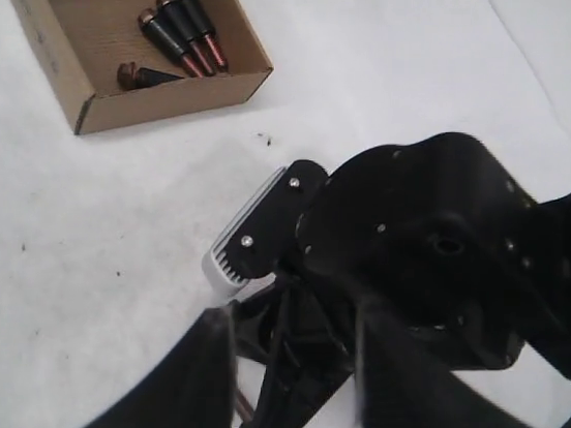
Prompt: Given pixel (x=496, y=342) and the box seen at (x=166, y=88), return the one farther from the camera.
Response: the box seen at (x=166, y=88)

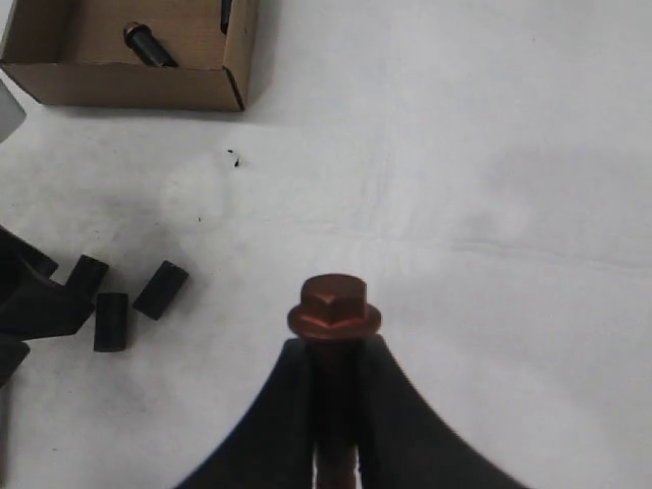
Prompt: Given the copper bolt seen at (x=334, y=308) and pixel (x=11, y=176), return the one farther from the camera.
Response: pixel (x=11, y=176)

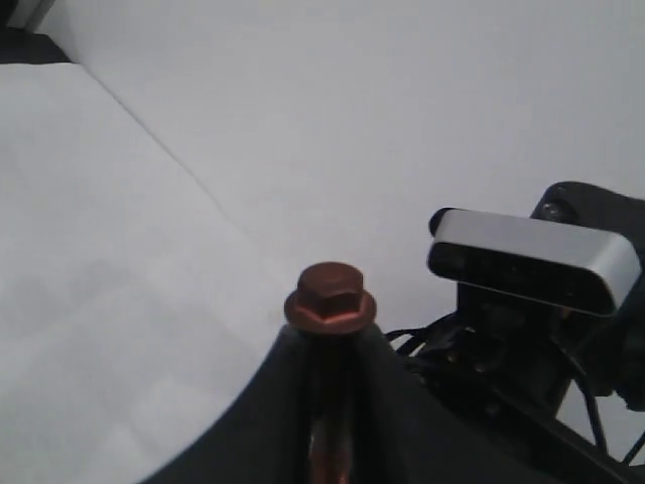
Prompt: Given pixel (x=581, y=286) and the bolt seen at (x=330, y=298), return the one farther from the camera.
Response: pixel (x=581, y=286)

